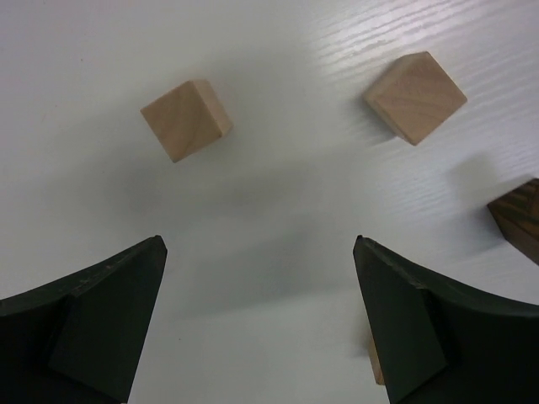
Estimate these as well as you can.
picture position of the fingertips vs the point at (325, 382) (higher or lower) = Higher.
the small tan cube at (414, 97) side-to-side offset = Right by 7 centimeters.
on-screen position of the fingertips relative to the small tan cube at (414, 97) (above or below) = Below.
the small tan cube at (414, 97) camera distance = 15 centimeters.
